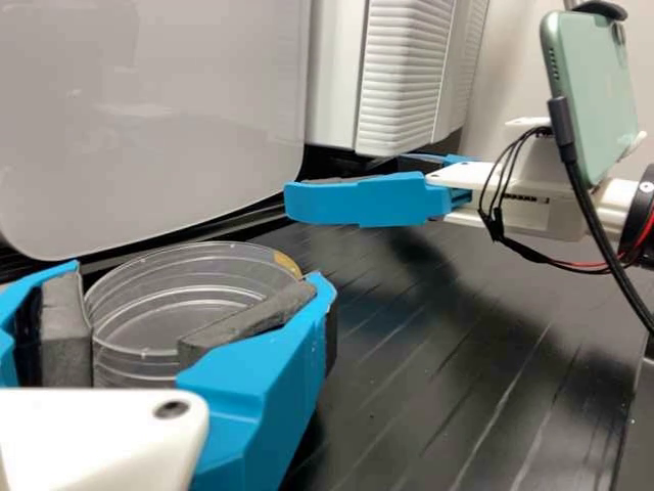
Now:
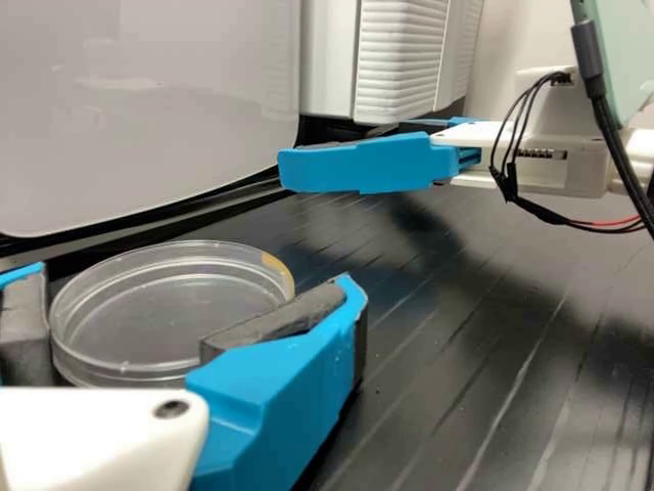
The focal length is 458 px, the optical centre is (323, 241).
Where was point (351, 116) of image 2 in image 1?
[352, 147]
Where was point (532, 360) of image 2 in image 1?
[512, 391]
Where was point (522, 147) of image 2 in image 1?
[509, 192]
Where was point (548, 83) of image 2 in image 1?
[533, 135]
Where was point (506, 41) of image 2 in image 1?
[503, 75]
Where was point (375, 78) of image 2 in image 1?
[377, 112]
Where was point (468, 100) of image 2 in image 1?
[465, 133]
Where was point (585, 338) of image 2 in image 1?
[561, 370]
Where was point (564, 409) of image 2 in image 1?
[538, 437]
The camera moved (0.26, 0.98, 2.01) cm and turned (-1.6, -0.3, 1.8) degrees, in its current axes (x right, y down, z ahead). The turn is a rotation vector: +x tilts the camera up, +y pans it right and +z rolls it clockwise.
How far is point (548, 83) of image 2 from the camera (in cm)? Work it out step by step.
In image 1: (533, 135)
Lens distortion: small
Without the rotation = (533, 135) rotated by (1.6, 0.3, -1.8) degrees = (534, 114)
Shift in y = 114 − 83 = 31 px
Pixels from centre = 114 − 241 = -127 px
Depth = (focal length × move down − pixels from centre × move ahead) ÷ shift = (458 × 0.98 − (-127) × 2.01) ÷ 31 = (448.84 − (-255.27)) ÷ 31 = 704.11 ÷ 31 = 22.7 cm
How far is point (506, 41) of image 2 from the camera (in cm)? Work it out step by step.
In image 1: (503, 75)
Lens distortion: small
Without the rotation = (503, 75) rotated by (1.6, 0.3, -1.8) degrees = (502, 54)
Shift in y = 54 − 41 = 13 px
Pixels from centre = 54 − 241 = -187 px
Depth = (focal length × move down − pixels from centre × move ahead) ÷ shift = (458 × 0.98 − (-187) × 2.01) ÷ 13 = (448.84 − (-375.87)) ÷ 13 = 824.71 ÷ 13 = 63.4 cm
